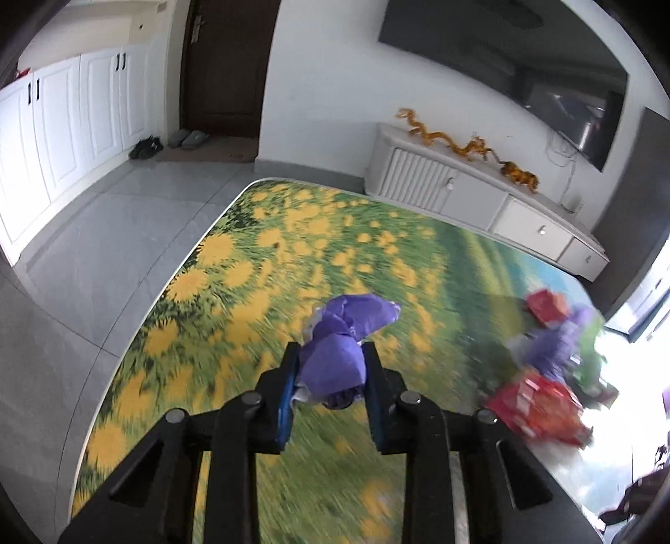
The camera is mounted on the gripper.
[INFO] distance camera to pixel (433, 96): 90 centimeters.
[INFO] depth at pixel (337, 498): 10 centimeters.
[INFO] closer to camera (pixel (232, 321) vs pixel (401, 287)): Pixel (232, 321).
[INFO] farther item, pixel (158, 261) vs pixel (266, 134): Pixel (266, 134).
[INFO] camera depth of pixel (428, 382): 15 centimeters.
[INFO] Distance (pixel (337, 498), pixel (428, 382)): 9 centimeters.
